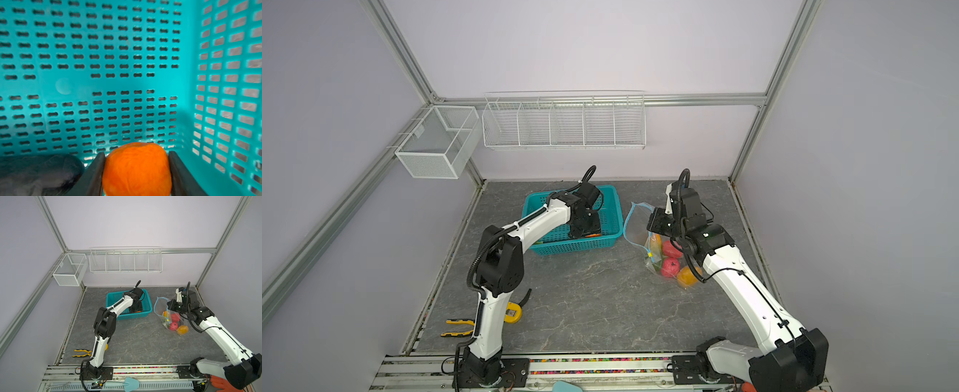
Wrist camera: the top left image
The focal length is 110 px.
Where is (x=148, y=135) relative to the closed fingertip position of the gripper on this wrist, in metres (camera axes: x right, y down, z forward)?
(0.022, -0.002, 0.056)

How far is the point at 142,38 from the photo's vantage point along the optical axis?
0.120 m

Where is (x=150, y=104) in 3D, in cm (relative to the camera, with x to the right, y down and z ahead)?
(2.5, 0.8, 13.9)

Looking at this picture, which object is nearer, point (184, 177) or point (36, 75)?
point (184, 177)

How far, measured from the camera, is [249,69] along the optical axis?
0.271 feet

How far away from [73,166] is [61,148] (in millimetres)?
33

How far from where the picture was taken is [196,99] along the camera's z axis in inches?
5.38

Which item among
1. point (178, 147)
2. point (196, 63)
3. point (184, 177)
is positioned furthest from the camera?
point (178, 147)

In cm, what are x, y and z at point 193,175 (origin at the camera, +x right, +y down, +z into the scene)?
(7.9, 9.2, 13.8)

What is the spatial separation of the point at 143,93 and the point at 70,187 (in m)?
0.113

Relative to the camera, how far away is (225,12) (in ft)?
0.322

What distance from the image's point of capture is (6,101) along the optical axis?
114 millimetres

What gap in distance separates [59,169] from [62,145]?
31 mm

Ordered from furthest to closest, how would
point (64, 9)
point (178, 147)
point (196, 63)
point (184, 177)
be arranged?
point (178, 147) → point (196, 63) → point (64, 9) → point (184, 177)

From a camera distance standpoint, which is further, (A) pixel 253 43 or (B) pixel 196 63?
(B) pixel 196 63

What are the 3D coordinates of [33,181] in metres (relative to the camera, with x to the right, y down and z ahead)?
(-0.082, 0.066, 0.097)

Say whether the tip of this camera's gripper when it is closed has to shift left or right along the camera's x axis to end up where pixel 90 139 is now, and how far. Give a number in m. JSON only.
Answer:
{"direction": "left", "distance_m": 0.051}

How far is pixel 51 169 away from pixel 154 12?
0.178m

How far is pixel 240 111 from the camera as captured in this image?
9.3cm

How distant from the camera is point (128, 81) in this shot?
12.8cm

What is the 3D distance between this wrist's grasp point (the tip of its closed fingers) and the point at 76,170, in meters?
0.062

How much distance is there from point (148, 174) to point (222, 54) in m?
0.116

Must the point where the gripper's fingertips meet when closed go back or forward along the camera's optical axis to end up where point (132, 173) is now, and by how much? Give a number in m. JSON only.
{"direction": "back", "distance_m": 0.020}

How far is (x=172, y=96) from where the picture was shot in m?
0.144

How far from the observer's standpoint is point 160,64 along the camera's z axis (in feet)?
0.431

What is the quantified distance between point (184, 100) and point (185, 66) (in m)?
0.041

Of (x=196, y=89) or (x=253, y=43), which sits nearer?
(x=253, y=43)
